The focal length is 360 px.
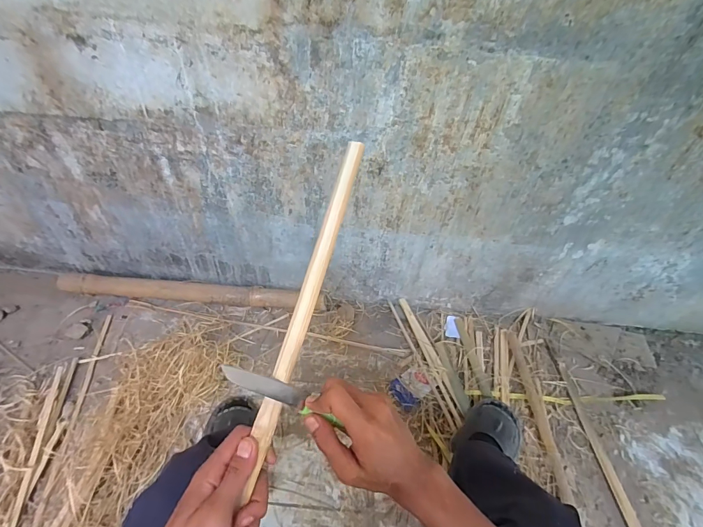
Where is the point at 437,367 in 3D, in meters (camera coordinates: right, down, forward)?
(0.258, 0.309, 1.072)

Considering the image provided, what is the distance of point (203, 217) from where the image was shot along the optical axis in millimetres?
1038

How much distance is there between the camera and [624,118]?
2.508ft

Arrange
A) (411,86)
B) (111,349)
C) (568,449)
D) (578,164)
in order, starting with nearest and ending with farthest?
(411,86), (578,164), (568,449), (111,349)

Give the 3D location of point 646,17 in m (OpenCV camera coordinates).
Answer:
(0.520, -0.433, 0.634)

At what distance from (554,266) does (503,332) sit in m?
0.264

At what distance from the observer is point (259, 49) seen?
27.86 inches

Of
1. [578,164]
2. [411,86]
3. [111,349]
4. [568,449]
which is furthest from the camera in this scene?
[111,349]

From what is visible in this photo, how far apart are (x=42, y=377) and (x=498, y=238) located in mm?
1360

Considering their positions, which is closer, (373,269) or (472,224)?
(472,224)

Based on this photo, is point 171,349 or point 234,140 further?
point 171,349

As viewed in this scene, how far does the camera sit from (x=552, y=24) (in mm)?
647

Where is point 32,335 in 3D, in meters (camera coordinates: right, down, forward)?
(-0.995, 0.226, 1.121)

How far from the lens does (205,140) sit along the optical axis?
86.0 centimetres

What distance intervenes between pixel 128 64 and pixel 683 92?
113.2 cm

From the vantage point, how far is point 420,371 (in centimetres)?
107.6

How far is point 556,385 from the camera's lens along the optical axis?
108.9cm

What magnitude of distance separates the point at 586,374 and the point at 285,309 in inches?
38.85

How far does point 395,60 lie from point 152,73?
0.508 metres

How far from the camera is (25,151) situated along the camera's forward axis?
926 mm

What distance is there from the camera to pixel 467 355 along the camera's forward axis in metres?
1.120

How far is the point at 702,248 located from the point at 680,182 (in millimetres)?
300
